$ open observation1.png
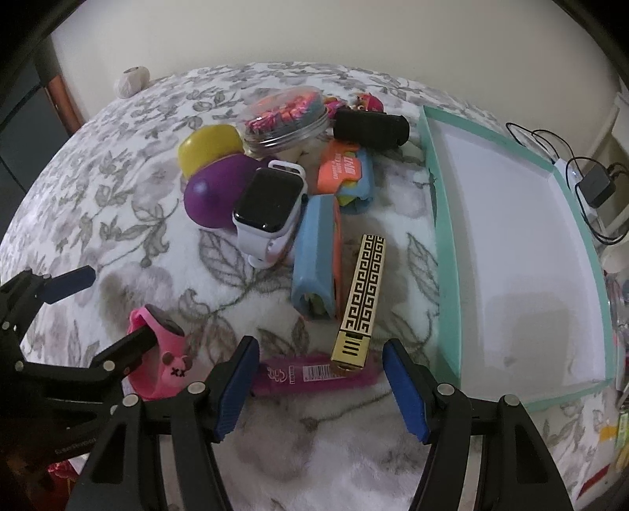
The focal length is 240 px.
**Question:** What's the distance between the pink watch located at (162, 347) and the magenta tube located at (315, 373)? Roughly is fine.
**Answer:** 80 mm

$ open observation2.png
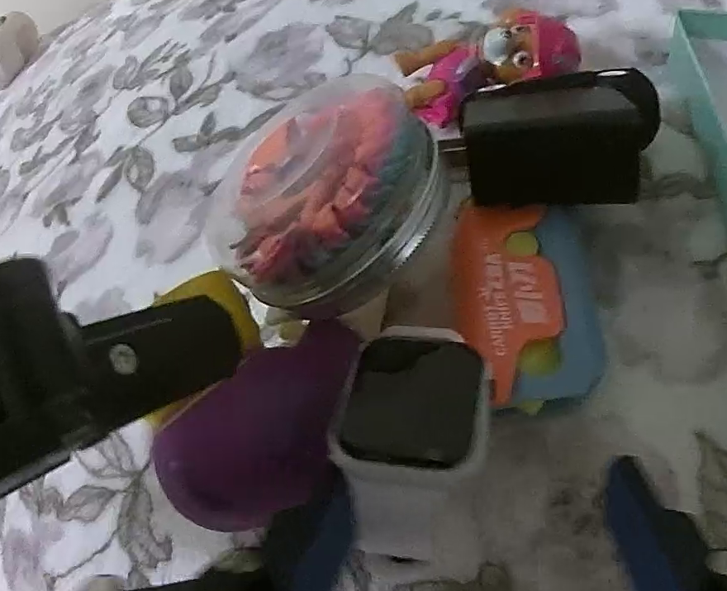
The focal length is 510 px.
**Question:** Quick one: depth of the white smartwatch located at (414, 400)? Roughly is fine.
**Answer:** 111 mm

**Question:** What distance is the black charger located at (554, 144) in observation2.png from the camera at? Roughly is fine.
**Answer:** 129 mm

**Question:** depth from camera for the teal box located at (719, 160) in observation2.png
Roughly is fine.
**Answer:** 137 mm

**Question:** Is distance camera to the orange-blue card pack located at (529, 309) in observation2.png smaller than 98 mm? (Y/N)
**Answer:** N

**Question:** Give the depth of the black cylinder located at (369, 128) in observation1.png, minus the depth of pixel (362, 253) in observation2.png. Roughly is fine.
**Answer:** 39 mm

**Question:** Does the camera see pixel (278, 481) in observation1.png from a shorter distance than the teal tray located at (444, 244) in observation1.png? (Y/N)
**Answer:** Y

